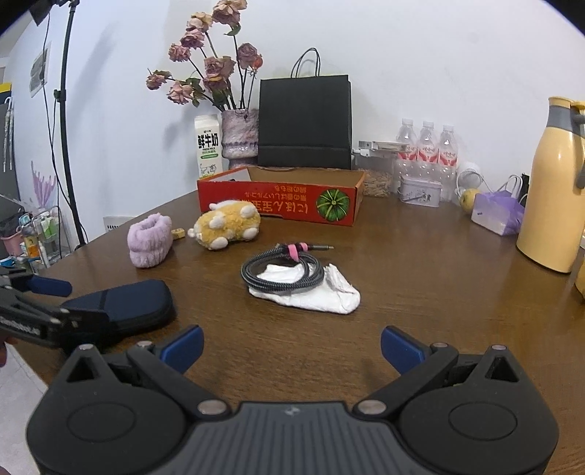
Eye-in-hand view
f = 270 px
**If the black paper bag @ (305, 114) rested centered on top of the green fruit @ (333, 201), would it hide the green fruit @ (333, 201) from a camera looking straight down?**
Yes.

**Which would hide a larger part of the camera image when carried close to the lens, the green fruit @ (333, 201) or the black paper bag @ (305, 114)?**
The black paper bag.

